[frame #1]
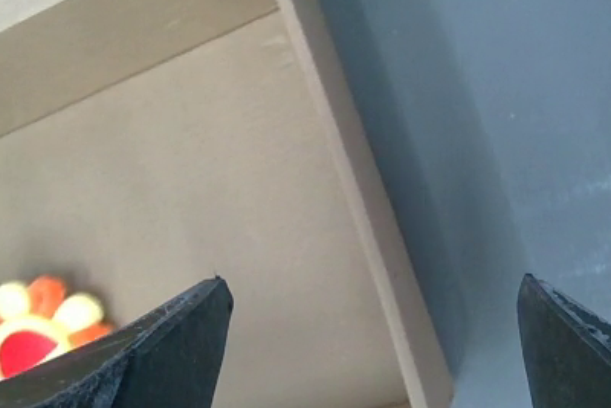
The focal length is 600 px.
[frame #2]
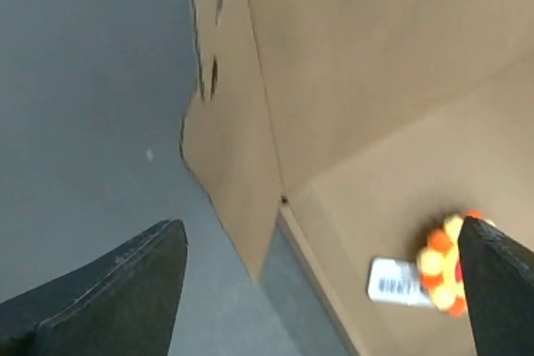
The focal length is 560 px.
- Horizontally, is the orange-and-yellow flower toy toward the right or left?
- right
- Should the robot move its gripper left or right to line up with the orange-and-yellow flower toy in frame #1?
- left
